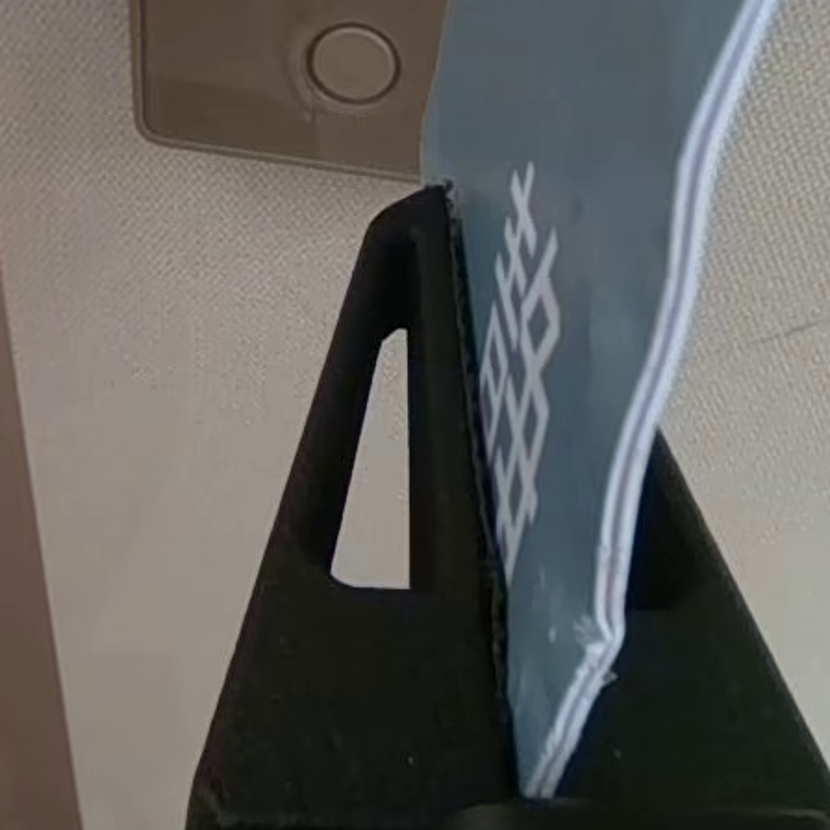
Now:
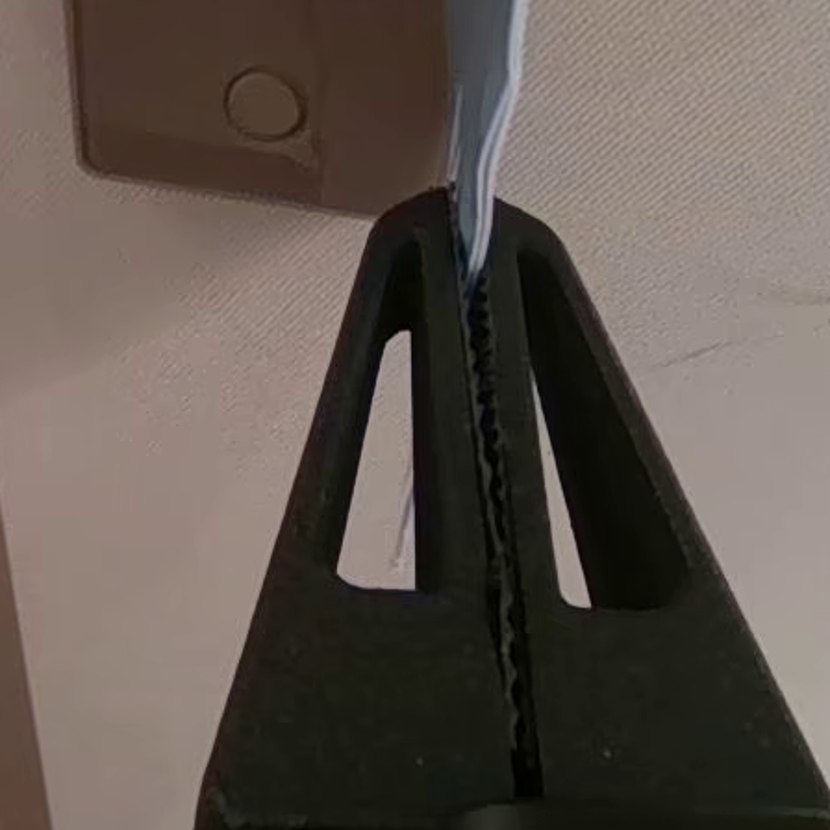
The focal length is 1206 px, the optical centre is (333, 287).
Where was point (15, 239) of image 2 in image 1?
[65, 189]
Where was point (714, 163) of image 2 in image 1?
out of view
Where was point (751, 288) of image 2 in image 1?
out of view
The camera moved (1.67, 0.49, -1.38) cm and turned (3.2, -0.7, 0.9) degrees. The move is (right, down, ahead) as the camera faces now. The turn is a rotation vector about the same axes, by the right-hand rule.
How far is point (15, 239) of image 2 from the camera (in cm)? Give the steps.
Same point in image 1: (65, 189)
Lens distortion: small
With the camera's turn undone = (65, 189) rotated by (-3.2, 0.7, -0.9) degrees = (80, 261)
Parallax in x = 80 - 15 = 65 px
Pixels from centre = 80 - 333 = -253 px
Depth = (focal length * move right - pixels from centre * move ahead) / parallax = (1206 * 1.67 - (-253) * (-1.38)) / 65 = (2014.02 - 349.14) / 65 = 1664.88 / 65 = 25.6 cm
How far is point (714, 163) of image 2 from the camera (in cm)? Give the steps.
Same point in image 1: out of view, so can't triangulate
Depth: about 20.3 cm
